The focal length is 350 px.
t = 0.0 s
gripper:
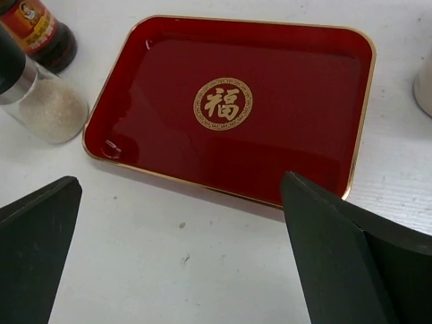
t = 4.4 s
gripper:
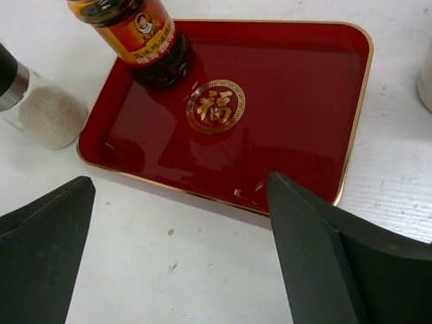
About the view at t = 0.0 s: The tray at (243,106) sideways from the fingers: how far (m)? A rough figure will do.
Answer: 0.05 to the right
